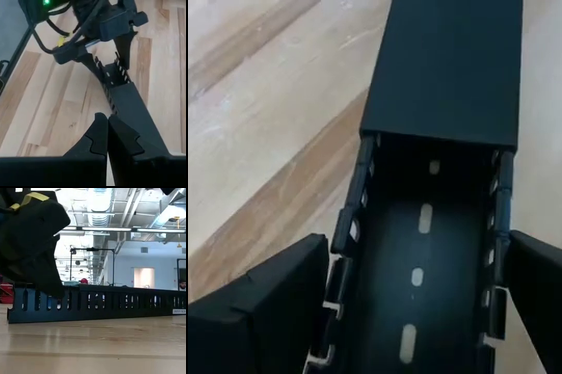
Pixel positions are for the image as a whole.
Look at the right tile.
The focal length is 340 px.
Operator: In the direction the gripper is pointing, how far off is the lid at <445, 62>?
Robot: 2.1 cm
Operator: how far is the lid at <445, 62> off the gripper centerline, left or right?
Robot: Right by 0.8 cm
